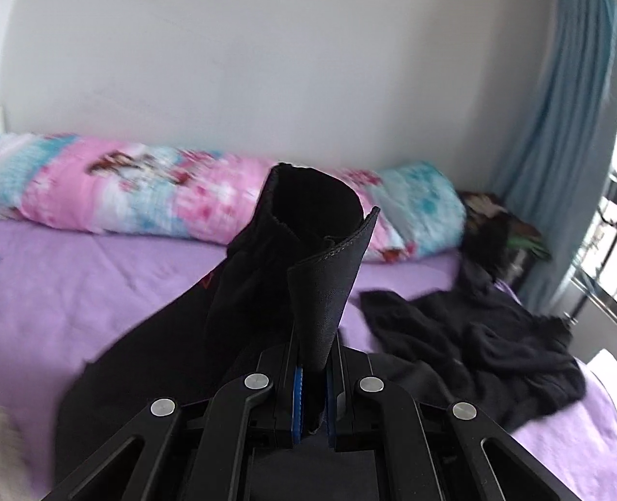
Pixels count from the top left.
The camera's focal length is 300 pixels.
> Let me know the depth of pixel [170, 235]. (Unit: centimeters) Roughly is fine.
~78 cm
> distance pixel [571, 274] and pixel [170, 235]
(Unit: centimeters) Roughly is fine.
~158 cm
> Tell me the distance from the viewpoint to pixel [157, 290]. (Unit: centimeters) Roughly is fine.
~62 cm
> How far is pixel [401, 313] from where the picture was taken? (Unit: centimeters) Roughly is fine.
~69 cm
